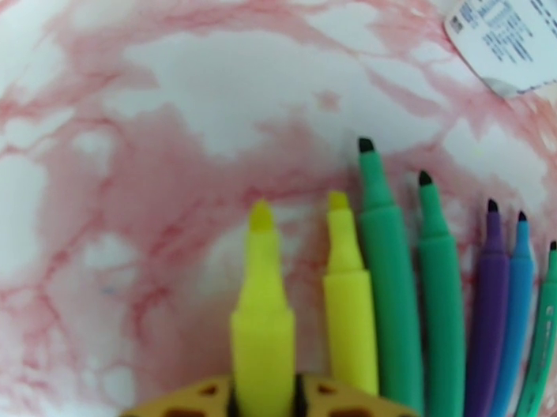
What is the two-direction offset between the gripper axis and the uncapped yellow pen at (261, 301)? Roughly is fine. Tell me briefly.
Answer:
Approximately 0.00 meters to the left and 0.04 meters up.
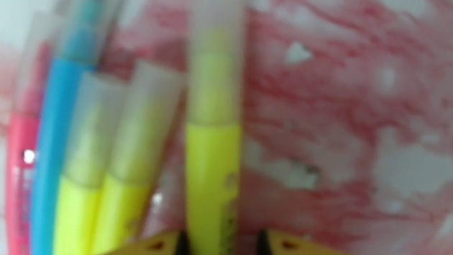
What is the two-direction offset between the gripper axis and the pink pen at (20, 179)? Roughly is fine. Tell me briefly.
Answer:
Approximately 0.08 meters to the left and 0.02 meters up.
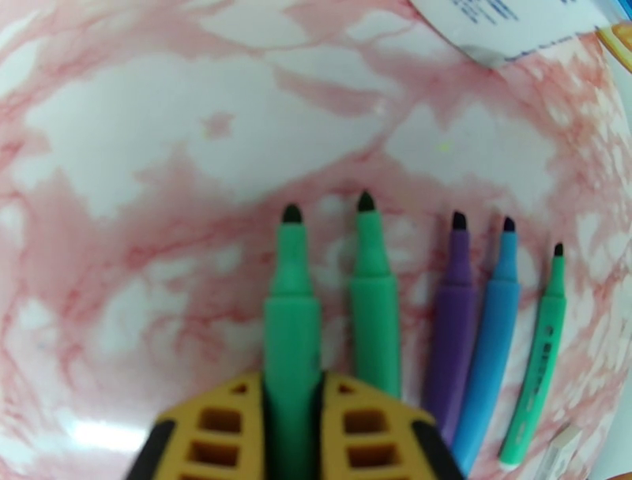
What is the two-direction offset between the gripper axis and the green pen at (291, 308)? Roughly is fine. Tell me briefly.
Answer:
Approximately 0.00 meters to the left and 0.03 meters up.
